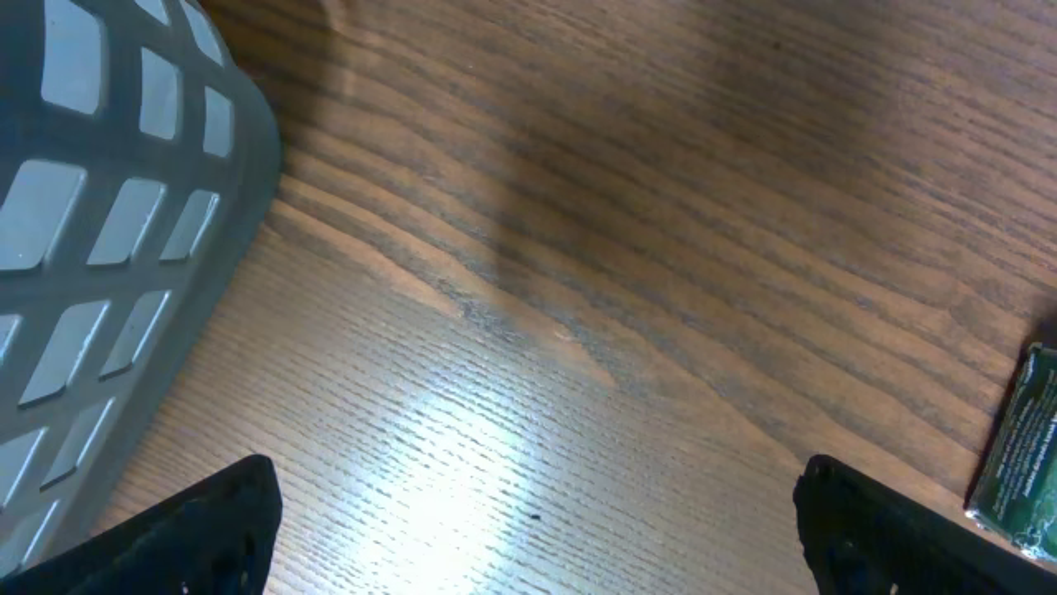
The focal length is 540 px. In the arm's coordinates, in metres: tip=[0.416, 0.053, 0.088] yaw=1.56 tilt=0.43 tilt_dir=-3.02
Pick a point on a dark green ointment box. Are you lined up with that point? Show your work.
Dark green ointment box: at (1011, 509)
Where the gripper would land: (548, 384)
Offset right in the picture ~ 0.150 m
Offset up in the picture ~ -0.035 m
Picture right, in the arm's axes = (cos(yaw), sin(yaw)) = (cos(1.56), sin(1.56)) = (0.011, 1.000)
Picture up, in the arm's axes = (-sin(yaw), cos(yaw)) = (-1.000, 0.011)
Move = offset right * picture right + offset up * picture up = 0.150 * (0.011, 1.000) + (-0.035) * (-1.000, 0.011) = (0.037, 0.150) m
Target = tip + move = (0.416, 0.053) + (0.037, 0.150) = (0.453, 0.203) m
Distance to move = sqrt(0.037**2 + 0.150**2) = 0.154 m
Lined up (within 0.02 m)? 0.154 >= 0.02, so no
